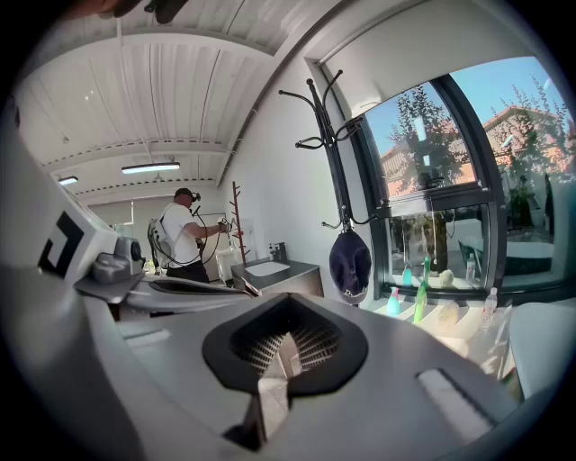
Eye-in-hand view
Operator: depth from camera for the spot at pixel (x=242, y=285)
Round it. Tell me briefly.
Robot: Roughly 3 ft from the viewpoint.
Operator: depth from camera for the spot at pixel (x=176, y=141)
Round it. Tell me briefly.
Robot: Roughly 6 ft from the viewpoint.
Operator: depth from camera for the spot at pixel (x=264, y=217)
Round it. Tell me briefly.
Robot: Roughly 5 ft from the viewpoint.
Operator: depth from camera for the spot at pixel (x=393, y=279)
Round it. Tell me briefly.
Robot: Roughly 3 ft from the viewpoint.
